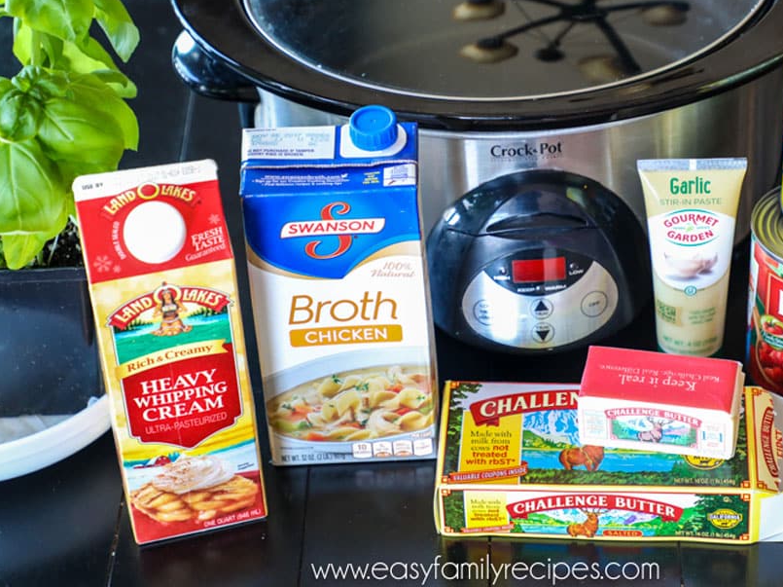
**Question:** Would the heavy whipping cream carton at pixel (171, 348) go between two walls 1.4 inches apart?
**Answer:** no

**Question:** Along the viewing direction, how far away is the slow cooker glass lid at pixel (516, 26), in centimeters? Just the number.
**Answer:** 137.4

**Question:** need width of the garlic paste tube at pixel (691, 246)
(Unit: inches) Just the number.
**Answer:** 1.9

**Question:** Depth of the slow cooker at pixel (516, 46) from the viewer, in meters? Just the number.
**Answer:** 1.362

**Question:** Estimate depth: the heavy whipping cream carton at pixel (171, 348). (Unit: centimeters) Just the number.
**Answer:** 126.0

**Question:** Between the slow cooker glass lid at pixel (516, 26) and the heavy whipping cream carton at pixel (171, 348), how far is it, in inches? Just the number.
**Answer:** 11.2

